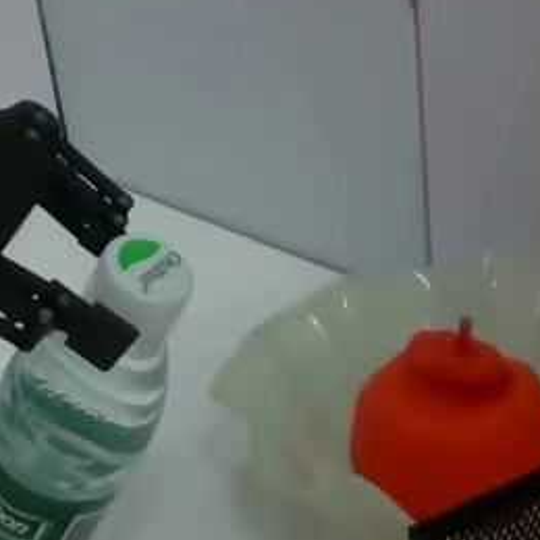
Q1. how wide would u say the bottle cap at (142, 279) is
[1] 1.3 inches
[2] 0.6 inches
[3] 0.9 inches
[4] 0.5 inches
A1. [1]

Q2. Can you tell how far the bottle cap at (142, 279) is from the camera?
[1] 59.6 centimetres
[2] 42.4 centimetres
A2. [2]

